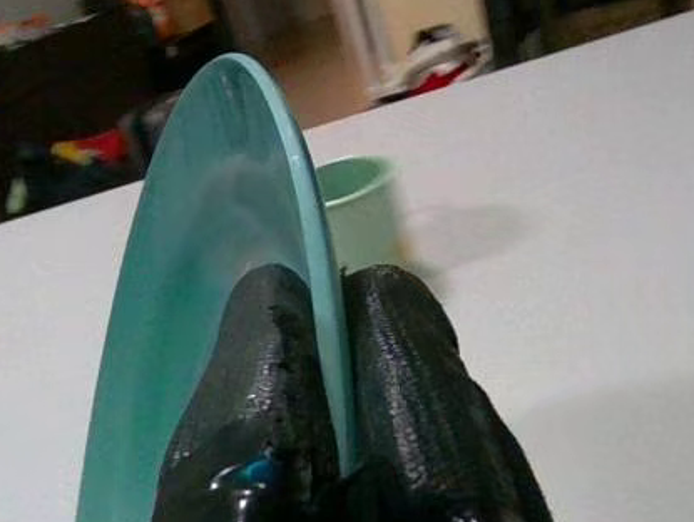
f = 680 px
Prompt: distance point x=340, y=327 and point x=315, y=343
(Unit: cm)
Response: 0.3 cm

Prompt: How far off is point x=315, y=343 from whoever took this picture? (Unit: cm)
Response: 7.4 cm

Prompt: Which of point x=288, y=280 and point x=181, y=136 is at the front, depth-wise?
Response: Point x=288, y=280

